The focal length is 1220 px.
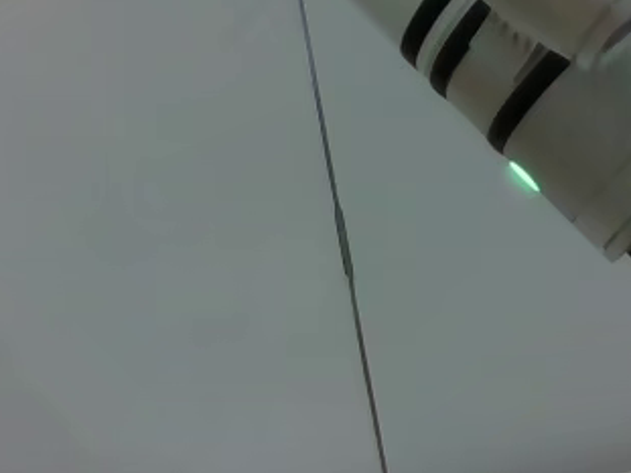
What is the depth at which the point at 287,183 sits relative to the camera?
74.6 cm

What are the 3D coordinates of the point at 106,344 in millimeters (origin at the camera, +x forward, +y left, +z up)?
(745, 128, -66)

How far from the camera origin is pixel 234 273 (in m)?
0.748

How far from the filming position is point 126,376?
748 millimetres

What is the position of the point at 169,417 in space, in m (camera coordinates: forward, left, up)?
(0.752, 0.090, -0.111)

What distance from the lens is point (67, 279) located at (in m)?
0.741

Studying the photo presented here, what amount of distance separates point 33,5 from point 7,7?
0.051 feet

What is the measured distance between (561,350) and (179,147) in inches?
10.58

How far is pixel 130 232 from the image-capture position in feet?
2.432

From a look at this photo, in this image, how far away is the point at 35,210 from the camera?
737 mm

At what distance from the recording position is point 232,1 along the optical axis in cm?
73.6

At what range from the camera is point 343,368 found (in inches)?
29.83

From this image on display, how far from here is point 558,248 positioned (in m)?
0.766

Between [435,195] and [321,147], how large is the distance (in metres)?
0.076

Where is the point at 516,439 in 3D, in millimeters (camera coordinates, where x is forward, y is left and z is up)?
(773, -127, -128)

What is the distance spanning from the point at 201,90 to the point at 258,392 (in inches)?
7.39

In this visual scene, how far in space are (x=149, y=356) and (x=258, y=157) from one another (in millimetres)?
139

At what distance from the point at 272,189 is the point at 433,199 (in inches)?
3.89
